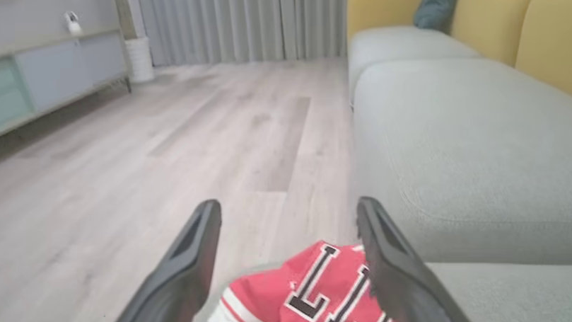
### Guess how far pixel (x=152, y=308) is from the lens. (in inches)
Approximately 2.7 in.

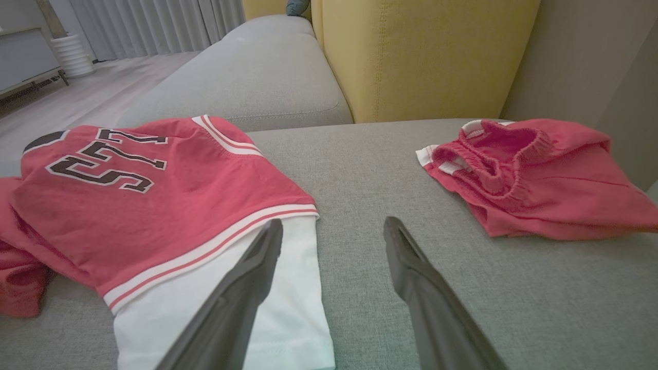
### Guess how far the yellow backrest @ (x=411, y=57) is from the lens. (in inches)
Approximately 17.6 in.

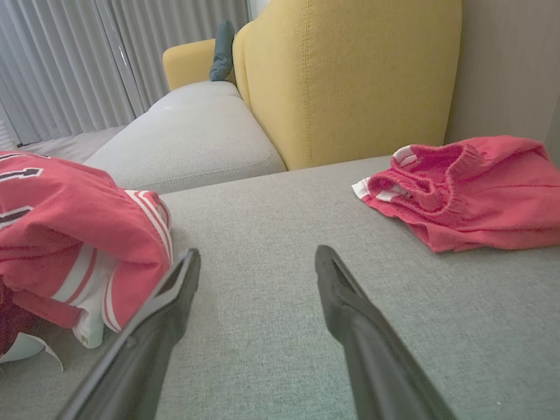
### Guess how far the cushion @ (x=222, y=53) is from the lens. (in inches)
Approximately 87.5 in.

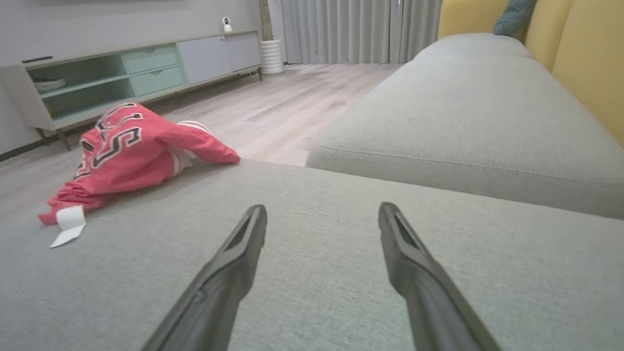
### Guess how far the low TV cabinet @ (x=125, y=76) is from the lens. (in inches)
Approximately 76.8 in.

